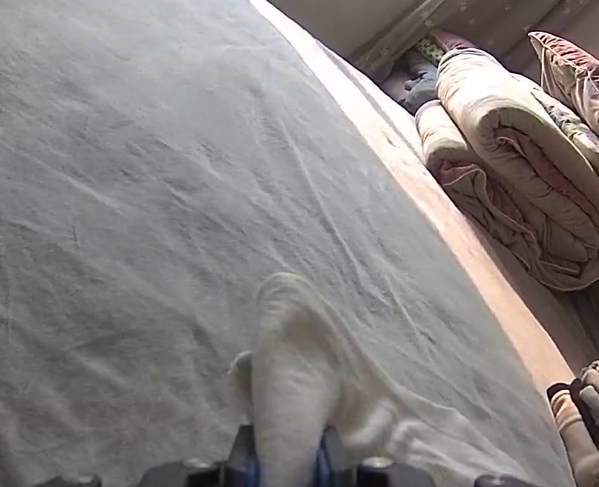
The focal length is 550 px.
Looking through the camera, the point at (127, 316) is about 10.5 in away.
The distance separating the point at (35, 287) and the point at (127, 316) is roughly 2.0 in.
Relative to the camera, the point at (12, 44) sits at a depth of 14.6 in.
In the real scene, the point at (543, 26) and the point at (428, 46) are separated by 27.0 in, point to point.
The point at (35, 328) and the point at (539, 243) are 46.5 in apart.
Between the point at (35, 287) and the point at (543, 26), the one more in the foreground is the point at (35, 287).
